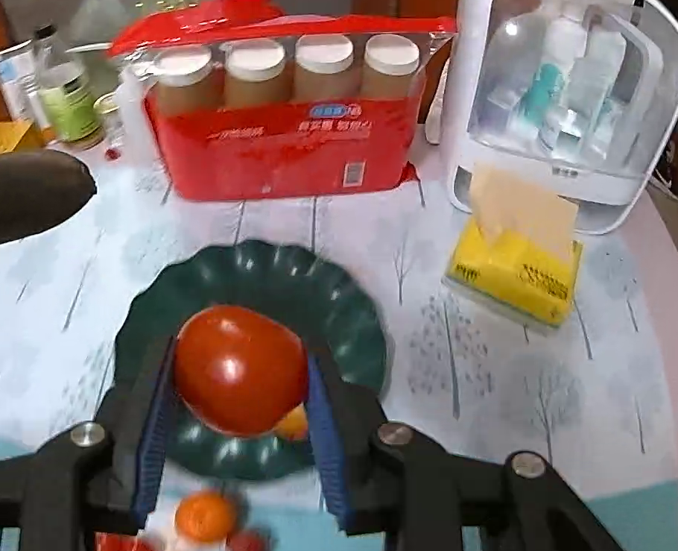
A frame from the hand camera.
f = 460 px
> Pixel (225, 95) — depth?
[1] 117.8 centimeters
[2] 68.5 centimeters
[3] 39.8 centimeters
[3] 39.8 centimeters
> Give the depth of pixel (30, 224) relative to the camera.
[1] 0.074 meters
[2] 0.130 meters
[2] 0.130 meters
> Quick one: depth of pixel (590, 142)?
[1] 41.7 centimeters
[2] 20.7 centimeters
[1] 41.7 centimeters
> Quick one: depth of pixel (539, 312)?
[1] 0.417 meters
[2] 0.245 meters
[1] 0.417 meters
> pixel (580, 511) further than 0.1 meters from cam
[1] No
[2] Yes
[1] No
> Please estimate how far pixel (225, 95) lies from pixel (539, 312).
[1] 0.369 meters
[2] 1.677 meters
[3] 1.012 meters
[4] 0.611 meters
[1] 0.369 meters
